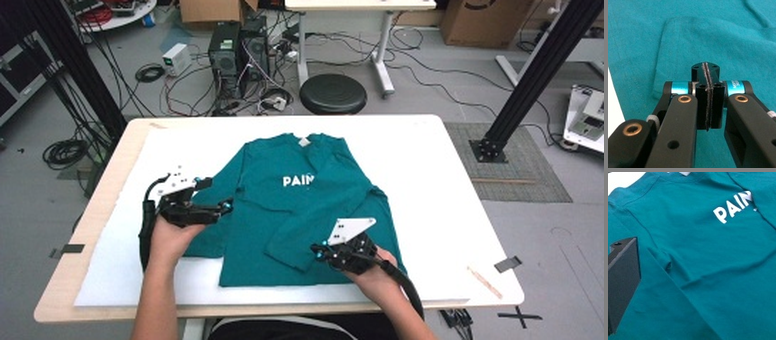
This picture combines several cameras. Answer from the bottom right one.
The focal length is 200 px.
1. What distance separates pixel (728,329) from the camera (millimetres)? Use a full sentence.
Pixel (728,329) is at a depth of 169 millimetres.
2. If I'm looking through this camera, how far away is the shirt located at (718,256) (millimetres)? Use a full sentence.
The scene depth at the shirt located at (718,256) is 225 millimetres.
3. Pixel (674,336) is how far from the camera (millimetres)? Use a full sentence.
The range from the camera to pixel (674,336) is 160 millimetres.
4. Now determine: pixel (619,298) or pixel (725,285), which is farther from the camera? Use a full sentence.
Seen from the camera, of pixel (619,298) and pixel (725,285) the further one is pixel (725,285).
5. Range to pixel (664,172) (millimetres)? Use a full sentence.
In camera coordinates, pixel (664,172) has a depth of 349 millimetres.
